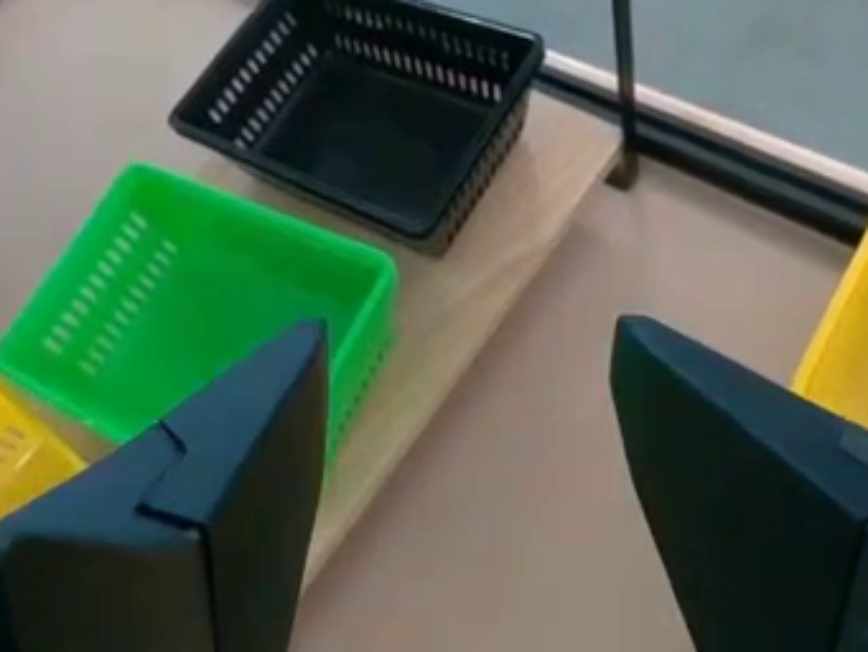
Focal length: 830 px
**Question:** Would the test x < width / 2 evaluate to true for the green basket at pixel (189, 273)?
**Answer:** yes

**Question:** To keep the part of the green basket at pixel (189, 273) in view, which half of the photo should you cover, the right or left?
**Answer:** right

